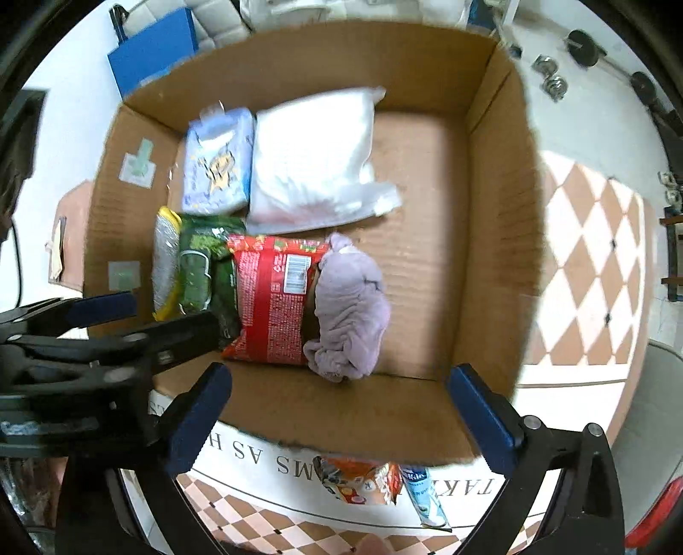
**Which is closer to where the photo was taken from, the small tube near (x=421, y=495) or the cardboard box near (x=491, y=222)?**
The cardboard box.

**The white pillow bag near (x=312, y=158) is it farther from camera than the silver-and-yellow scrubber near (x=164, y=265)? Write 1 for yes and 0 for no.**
0

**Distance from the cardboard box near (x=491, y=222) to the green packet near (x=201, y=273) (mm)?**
~211 millimeters.

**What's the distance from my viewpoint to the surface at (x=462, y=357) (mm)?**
~174 millimeters.

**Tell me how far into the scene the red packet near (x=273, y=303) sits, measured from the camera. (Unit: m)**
~0.188 meters.

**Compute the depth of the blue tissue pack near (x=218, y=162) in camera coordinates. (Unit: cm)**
~18.4 centimeters.

